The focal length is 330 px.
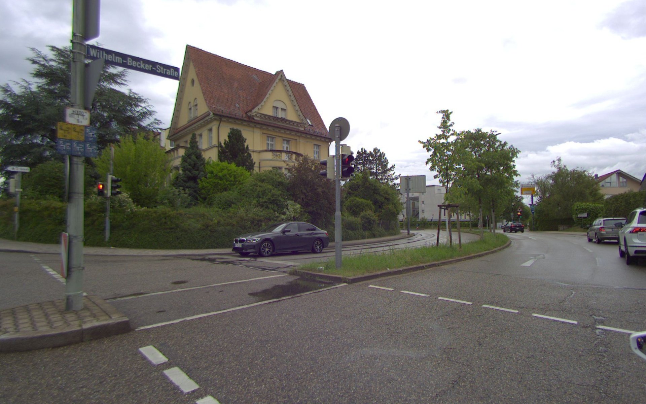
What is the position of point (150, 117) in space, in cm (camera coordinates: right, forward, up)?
(-1562, 2953, 744)

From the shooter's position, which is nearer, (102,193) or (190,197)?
(102,193)

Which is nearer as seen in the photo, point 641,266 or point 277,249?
point 641,266

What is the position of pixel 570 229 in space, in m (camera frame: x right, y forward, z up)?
(27.43, 37.11, -2.72)

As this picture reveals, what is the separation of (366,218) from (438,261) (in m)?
20.5

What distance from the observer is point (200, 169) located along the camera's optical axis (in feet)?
75.8

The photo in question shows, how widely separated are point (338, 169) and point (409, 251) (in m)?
3.70

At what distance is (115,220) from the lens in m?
15.0

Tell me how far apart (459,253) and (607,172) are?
290ft

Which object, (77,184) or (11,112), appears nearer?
(77,184)

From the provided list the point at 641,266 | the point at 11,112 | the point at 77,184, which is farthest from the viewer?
the point at 11,112

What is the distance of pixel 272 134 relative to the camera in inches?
1323

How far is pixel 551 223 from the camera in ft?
158

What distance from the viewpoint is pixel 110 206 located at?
1482 centimetres

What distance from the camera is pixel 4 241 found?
41.8 feet

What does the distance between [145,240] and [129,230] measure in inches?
33.8

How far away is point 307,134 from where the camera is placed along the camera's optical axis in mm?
36219

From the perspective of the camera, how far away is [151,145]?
1963 centimetres

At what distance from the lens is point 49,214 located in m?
14.7

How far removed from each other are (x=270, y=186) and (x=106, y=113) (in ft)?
60.8

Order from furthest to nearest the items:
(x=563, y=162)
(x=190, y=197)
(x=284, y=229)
1. (x=563, y=162)
2. (x=190, y=197)
3. (x=284, y=229)

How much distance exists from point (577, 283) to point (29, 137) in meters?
33.1

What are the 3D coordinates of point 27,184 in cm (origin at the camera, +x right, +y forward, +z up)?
(-1497, 1661, 96)
